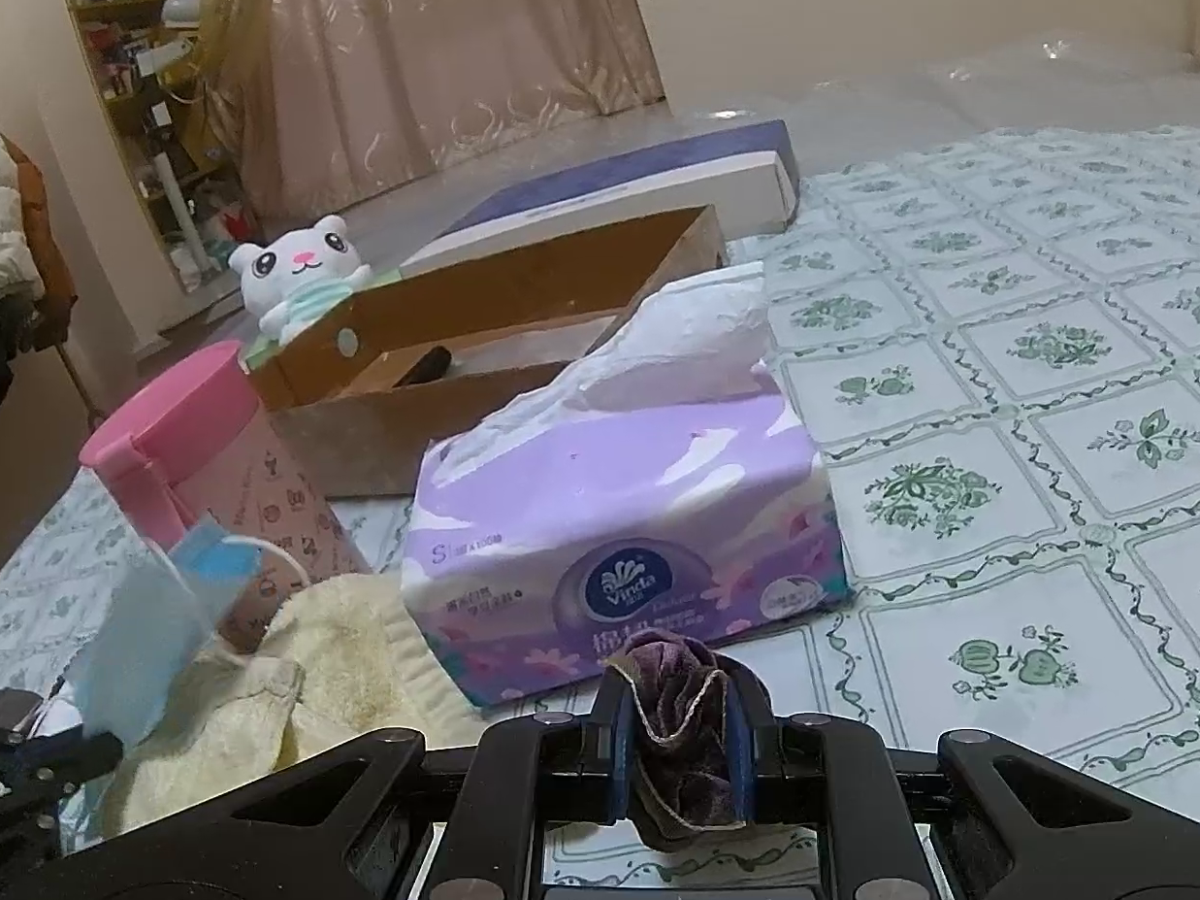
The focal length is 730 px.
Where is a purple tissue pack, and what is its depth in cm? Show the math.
Position in the image: (693, 518)
Endpoints: (403, 589), (830, 490)
Apparent span = sqrt((830 - 403)^2 + (589 - 490)^2) = 438 px
True span ≈ 13.3 cm
Distance from the camera = focal length * true span / apparent span = 730 * 13.3 / 438 = 22.2 cm
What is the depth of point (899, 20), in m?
1.135
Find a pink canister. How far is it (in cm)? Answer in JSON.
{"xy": [192, 444], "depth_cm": 24.0}
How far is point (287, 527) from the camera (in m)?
0.286
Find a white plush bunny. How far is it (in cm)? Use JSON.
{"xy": [294, 278], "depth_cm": 57.7}
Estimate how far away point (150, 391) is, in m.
0.270
